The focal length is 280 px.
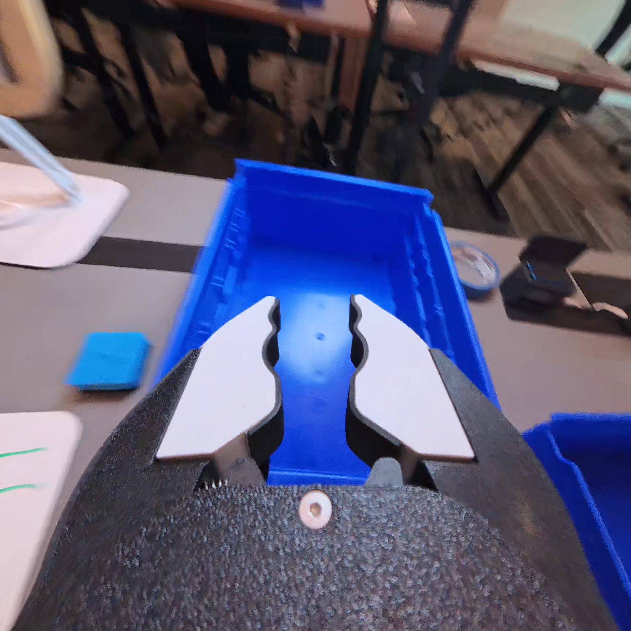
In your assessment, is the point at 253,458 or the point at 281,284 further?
the point at 281,284

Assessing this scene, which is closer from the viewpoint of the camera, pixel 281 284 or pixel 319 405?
pixel 319 405

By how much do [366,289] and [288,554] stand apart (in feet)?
1.064

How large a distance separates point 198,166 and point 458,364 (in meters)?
1.856

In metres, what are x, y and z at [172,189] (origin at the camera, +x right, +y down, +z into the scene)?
(-0.211, -0.185, 0.406)

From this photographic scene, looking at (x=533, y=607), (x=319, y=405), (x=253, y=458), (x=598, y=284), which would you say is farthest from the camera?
(x=598, y=284)

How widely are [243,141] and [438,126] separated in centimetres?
158.2

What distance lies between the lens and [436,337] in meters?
0.250

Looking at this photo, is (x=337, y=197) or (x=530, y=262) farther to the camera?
(x=530, y=262)

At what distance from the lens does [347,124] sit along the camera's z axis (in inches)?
76.08

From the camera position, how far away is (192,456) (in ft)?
0.203

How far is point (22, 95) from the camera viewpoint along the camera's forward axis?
0.205 metres

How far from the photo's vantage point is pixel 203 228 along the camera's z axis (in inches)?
14.71

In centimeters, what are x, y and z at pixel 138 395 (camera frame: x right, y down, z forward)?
(-16.0, 7.2, 24.9)

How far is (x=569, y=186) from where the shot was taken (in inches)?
86.84

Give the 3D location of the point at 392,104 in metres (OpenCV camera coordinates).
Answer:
(0.685, -1.877, 2.458)

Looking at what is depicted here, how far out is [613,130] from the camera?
313.6 centimetres

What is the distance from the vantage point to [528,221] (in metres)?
1.842

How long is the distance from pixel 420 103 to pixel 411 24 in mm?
1195

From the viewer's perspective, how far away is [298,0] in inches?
43.93

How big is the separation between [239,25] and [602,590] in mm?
1744

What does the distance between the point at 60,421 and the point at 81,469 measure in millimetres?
46

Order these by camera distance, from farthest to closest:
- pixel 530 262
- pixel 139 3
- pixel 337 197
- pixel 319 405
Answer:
pixel 139 3 → pixel 530 262 → pixel 337 197 → pixel 319 405
